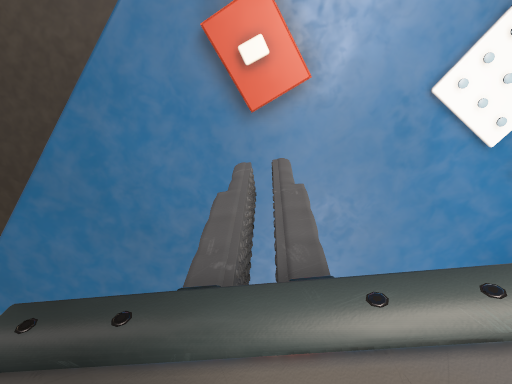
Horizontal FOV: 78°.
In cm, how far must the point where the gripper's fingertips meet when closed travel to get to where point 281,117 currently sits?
36.6

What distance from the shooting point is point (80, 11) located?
3.808ft

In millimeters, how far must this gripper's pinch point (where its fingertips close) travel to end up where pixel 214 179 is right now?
405

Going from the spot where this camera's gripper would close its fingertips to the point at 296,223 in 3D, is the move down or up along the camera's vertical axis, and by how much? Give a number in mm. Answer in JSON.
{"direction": "down", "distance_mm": 22}

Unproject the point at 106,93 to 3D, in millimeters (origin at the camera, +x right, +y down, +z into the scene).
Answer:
(-258, -170, 545)

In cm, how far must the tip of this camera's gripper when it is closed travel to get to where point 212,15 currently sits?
36.1

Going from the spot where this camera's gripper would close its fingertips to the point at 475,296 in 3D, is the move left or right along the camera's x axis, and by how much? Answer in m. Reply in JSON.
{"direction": "right", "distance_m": 0.041}

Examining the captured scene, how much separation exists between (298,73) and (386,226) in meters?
0.35

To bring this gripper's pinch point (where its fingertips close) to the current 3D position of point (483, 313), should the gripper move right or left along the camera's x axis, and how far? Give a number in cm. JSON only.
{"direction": "right", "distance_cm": 4.0}

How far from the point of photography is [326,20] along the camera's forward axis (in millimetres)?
489

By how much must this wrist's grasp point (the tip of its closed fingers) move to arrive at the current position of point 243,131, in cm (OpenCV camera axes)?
(-2.8, -9.9, 35.6)

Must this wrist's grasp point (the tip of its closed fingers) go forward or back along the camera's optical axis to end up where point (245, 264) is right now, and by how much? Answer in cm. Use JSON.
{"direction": "back", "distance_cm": 8.5}

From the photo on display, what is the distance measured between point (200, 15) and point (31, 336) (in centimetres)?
52.2

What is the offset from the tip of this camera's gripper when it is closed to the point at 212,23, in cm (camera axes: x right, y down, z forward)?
(-6.8, -23.5, 25.1)

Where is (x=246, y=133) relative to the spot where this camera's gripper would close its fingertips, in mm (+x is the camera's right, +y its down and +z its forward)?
(-22, -95, 357)

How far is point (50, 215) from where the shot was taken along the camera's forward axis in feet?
2.13

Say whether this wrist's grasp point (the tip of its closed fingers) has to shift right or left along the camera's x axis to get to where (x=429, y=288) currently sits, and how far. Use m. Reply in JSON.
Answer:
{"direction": "right", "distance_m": 0.033}

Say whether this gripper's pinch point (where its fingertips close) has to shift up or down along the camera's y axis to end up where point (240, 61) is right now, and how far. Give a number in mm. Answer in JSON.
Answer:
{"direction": "up", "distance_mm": 188}

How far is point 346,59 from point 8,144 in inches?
59.28

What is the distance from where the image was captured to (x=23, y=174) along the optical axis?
1.44 m
